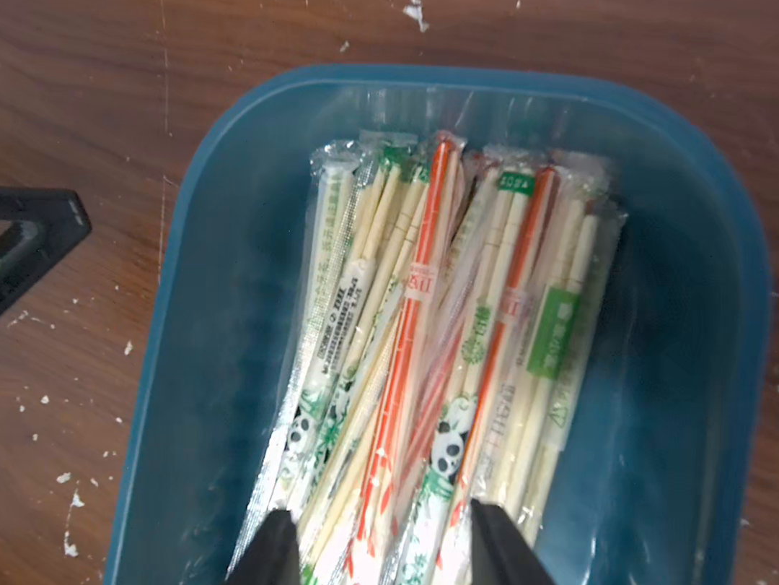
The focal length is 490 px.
Q1. if the hand moves 20 centimeters straight ahead, does it still fall short of the storage box near 208,351
Reply YES or NO.
A1. NO

Q2. Would a move to the left bring the gripper in line with the storage box near 208,351? Reply YES or NO.
A2. YES

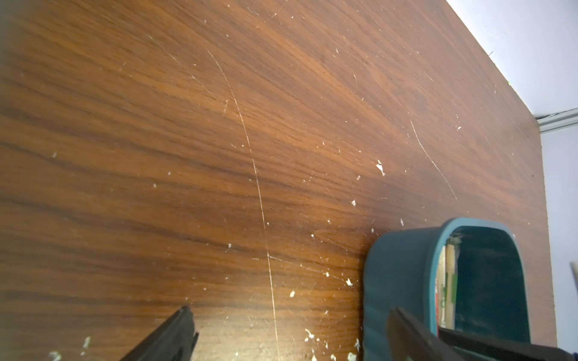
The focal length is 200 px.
Q3. if the hand moves 2.8 centimeters straight ahead, does it still fall short of the box near 397,265
Reply YES or NO.
A3. YES

Q4. Would a move to the left bring the gripper in line with the box near 397,265? Reply YES or NO.
A4. NO

